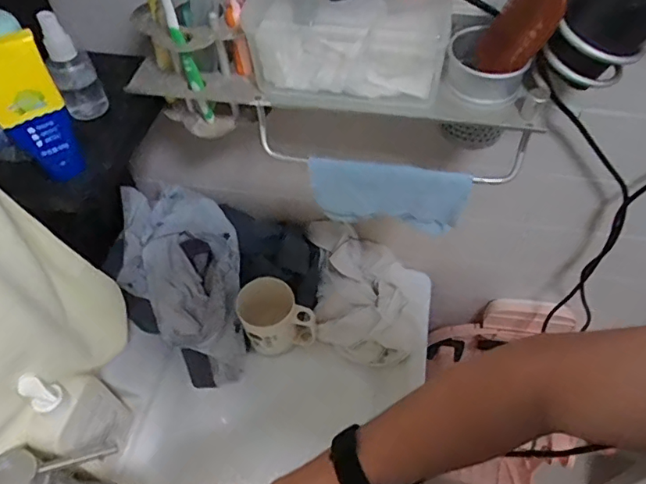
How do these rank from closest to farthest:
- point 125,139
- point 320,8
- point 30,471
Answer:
point 320,8
point 30,471
point 125,139

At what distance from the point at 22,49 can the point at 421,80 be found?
32.2cm

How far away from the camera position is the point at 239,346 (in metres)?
0.743

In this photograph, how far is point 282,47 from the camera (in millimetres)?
456

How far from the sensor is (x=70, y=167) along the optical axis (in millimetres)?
453

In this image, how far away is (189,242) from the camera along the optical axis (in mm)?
704

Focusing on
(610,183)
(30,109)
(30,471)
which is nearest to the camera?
(30,109)

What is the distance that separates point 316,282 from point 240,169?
0.657 feet

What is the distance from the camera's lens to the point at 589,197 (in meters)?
0.622

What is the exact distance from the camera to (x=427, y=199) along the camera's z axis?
1.629 ft

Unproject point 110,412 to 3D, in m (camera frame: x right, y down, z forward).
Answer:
(-0.259, 0.209, 0.635)

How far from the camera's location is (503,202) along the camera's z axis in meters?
0.666

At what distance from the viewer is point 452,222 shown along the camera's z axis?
0.521 meters

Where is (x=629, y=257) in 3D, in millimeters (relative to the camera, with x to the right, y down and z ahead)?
(439, 22, 682)

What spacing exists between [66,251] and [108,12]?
25.1cm

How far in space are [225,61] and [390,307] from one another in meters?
0.404

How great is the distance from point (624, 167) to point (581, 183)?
5.3cm

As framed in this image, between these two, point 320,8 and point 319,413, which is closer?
point 320,8

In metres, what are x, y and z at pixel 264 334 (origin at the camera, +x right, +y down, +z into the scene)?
(-0.080, 0.129, 0.702)

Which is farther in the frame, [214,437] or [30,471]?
[214,437]

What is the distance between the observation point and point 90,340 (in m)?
0.594

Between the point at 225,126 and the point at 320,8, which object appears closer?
the point at 320,8

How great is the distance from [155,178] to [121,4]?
0.281m
